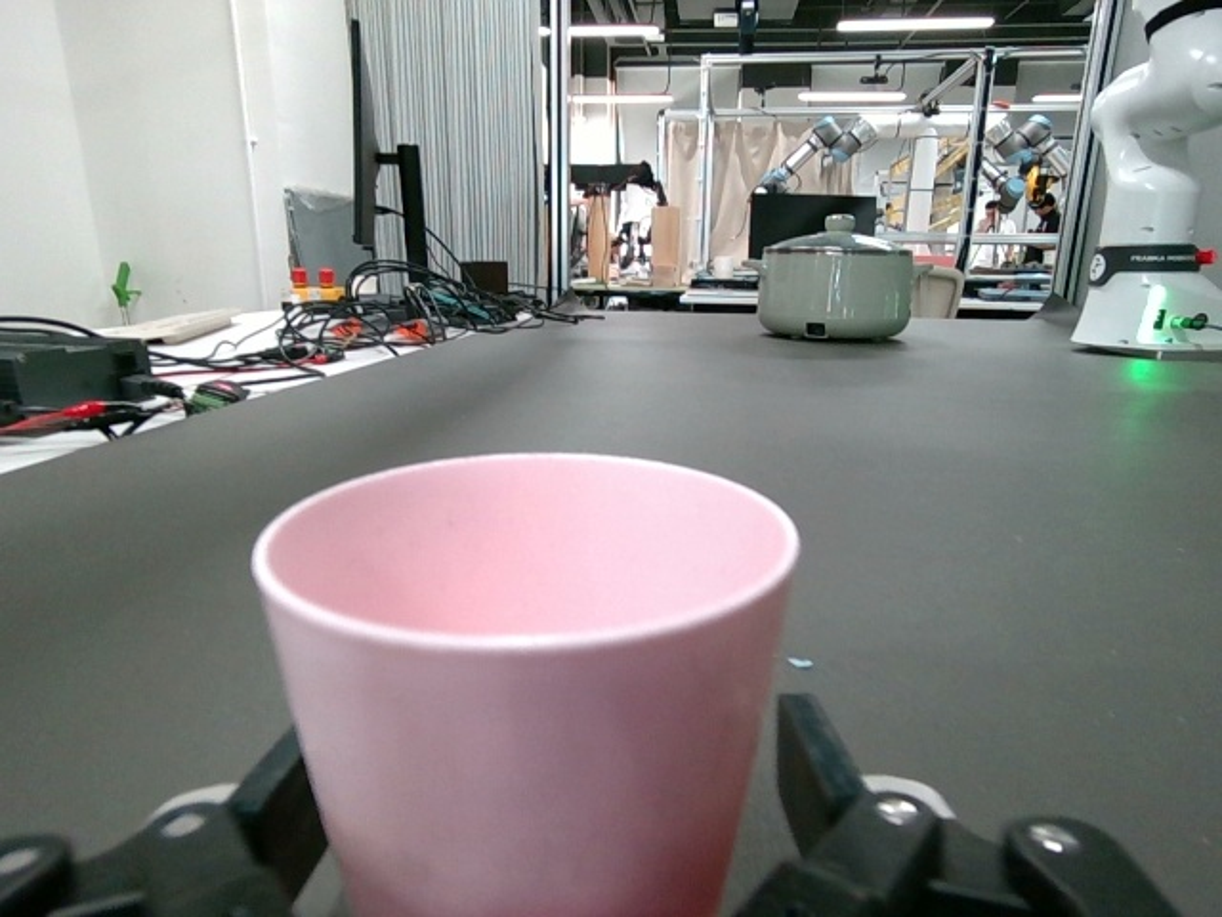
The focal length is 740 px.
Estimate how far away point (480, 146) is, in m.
2.845
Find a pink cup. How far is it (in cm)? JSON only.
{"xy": [527, 640], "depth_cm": 7.5}
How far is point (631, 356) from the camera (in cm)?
95.6
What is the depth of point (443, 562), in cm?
13.4
